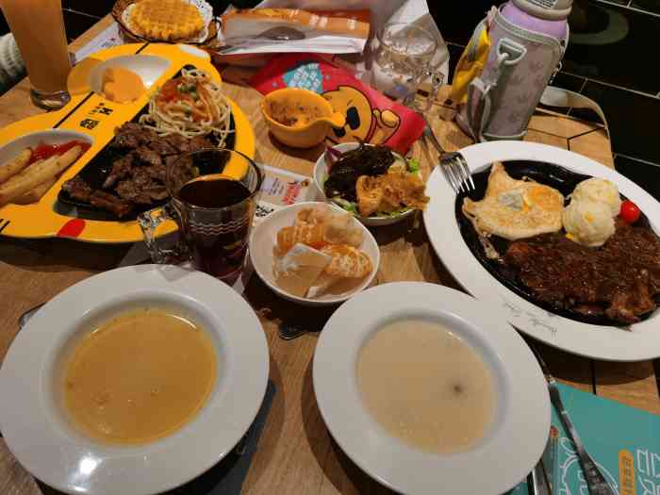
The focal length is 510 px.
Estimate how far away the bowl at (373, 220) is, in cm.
57.8
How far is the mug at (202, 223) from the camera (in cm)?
46.9
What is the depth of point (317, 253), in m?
0.48
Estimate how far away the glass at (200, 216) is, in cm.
46.9
